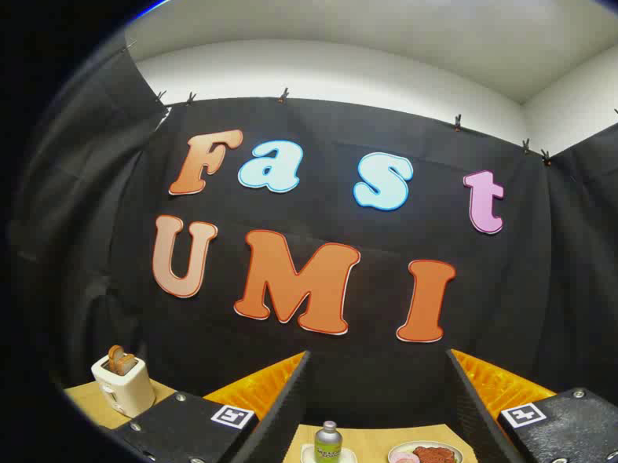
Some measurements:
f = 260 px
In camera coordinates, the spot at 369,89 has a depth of 121.0 centimetres.
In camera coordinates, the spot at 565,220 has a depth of 61.2 centimetres.
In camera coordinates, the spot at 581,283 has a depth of 47.8 centimetres.
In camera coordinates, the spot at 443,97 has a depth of 119.8 centimetres.
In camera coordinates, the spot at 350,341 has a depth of 68.8 centimetres.
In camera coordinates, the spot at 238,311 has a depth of 74.7 centimetres.
